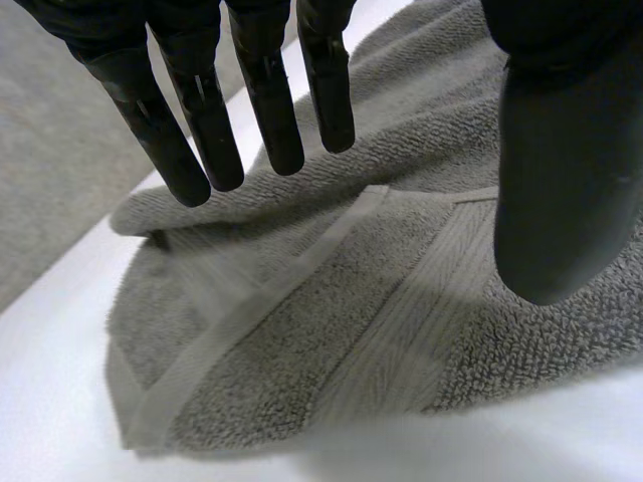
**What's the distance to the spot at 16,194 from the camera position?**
~48.3 centimetres

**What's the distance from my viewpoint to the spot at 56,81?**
~49.0 centimetres

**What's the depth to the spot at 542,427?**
~13.0 centimetres

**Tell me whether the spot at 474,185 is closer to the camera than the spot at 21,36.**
yes

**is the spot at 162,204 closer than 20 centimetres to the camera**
no

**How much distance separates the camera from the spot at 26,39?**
~46.5 centimetres

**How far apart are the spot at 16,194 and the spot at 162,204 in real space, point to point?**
~32.9 centimetres

